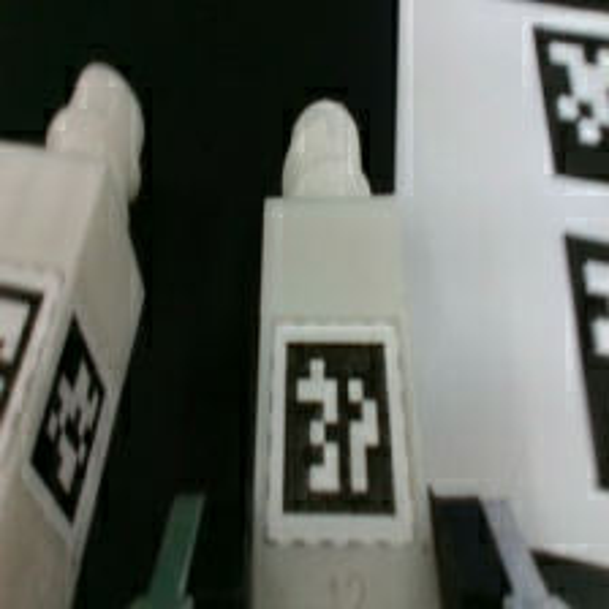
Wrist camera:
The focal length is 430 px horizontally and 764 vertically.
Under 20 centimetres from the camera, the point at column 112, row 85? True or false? True.
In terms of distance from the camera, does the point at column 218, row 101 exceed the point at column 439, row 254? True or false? True.
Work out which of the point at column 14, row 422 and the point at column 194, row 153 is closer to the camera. The point at column 14, row 422.
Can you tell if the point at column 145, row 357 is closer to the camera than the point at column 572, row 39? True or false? True.
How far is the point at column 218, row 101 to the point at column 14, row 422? Around 9.7 centimetres.
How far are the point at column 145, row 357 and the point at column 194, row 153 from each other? Around 4.7 centimetres.
